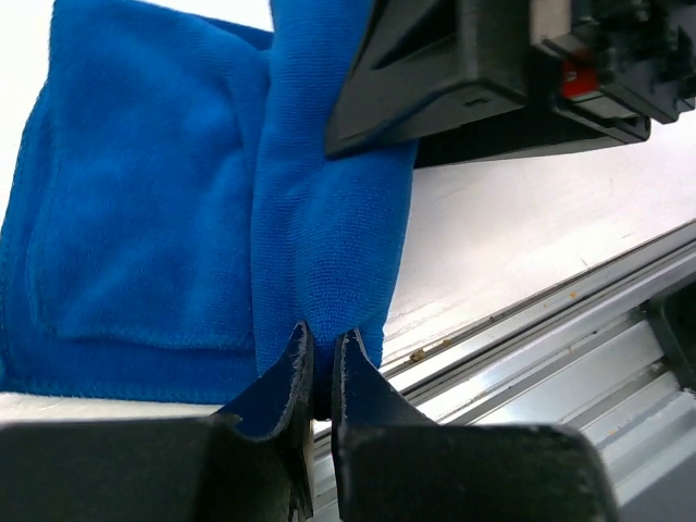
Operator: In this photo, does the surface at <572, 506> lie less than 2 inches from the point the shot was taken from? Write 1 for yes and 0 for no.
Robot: 1
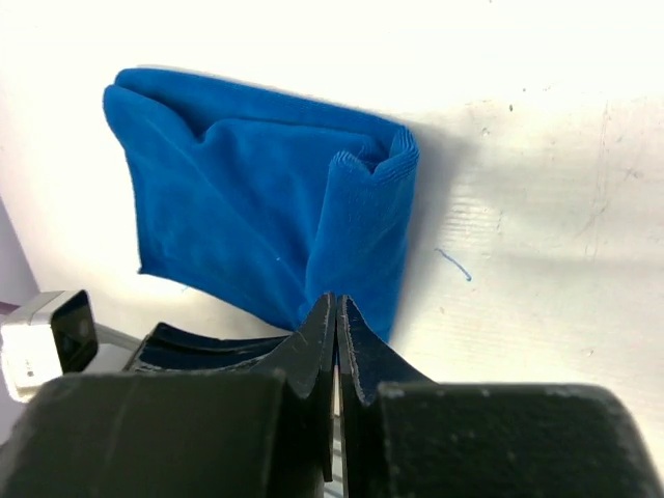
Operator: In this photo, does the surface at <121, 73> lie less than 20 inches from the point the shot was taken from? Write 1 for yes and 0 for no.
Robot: 1
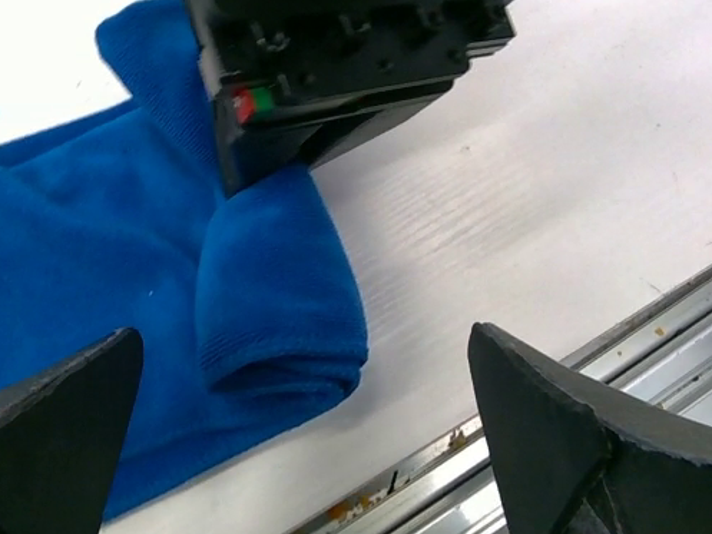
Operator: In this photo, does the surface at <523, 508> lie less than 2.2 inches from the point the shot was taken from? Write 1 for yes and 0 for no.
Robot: 0
